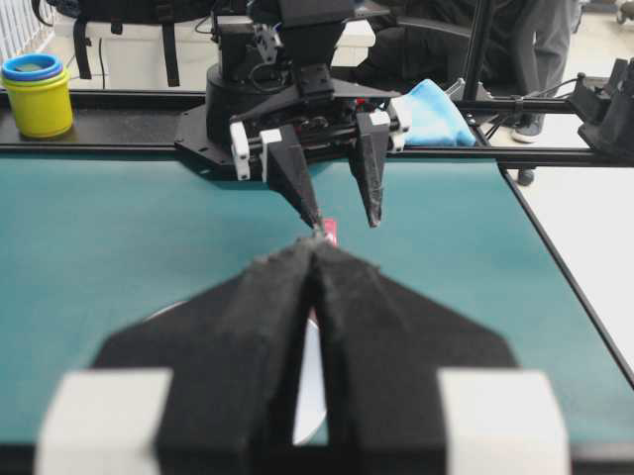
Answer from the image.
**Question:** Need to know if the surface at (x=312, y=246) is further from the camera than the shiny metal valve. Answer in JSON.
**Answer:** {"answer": null}

